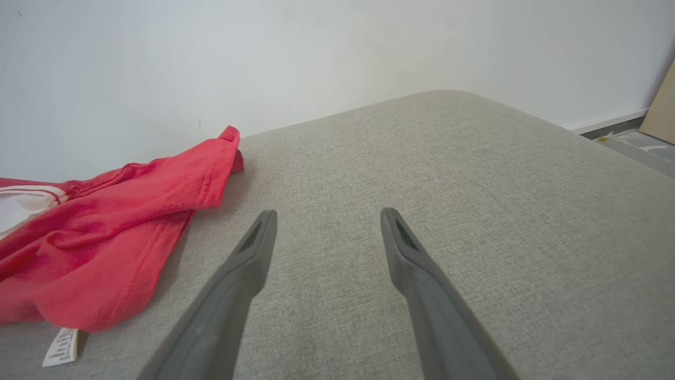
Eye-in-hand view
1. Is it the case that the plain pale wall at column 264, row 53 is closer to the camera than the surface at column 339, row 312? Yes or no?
no
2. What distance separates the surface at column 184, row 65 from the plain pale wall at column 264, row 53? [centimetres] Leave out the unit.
15.4
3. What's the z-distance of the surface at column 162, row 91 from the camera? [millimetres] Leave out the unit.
504
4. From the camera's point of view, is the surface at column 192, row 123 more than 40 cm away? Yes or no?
yes
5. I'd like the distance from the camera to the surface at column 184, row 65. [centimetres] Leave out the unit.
49.0
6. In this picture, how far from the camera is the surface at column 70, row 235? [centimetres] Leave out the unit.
19.7
